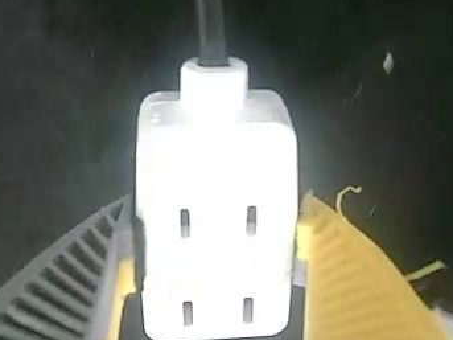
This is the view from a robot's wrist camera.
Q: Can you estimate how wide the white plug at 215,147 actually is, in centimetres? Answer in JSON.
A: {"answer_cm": 3.1}
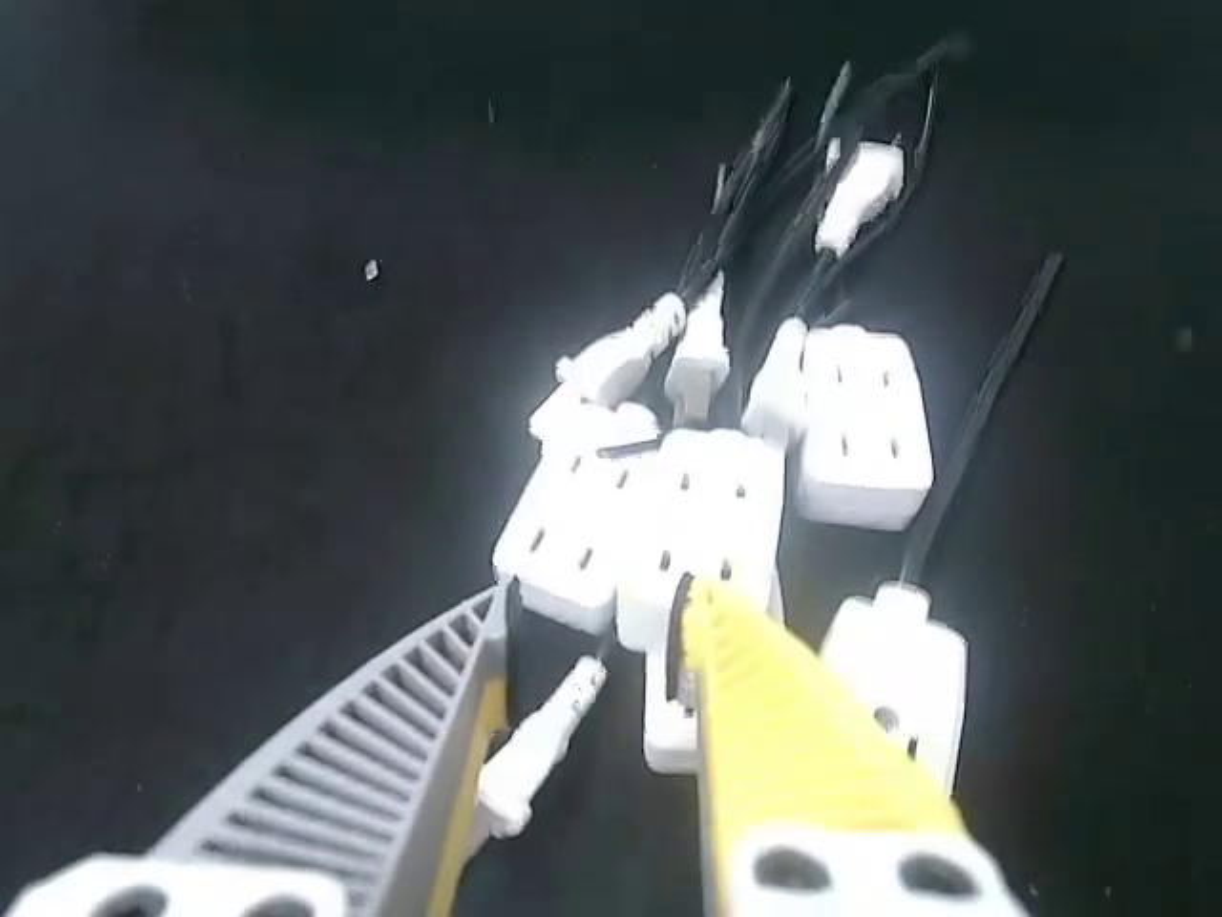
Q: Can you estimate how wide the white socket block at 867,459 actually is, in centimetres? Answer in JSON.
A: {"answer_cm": 2.9}
